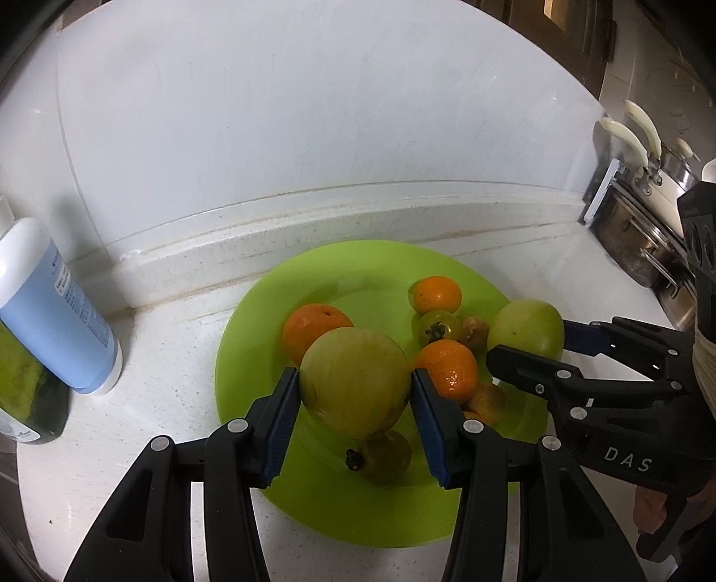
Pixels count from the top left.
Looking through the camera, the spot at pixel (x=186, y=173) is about 0.145 m away.
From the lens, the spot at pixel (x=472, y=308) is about 0.200 m away.
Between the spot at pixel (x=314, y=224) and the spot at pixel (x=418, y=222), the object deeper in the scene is the spot at pixel (x=418, y=222).
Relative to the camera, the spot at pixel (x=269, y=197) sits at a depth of 0.190 m.
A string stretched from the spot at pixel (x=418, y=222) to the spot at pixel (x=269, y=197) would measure 0.139 m.
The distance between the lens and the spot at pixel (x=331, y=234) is 0.222 m.
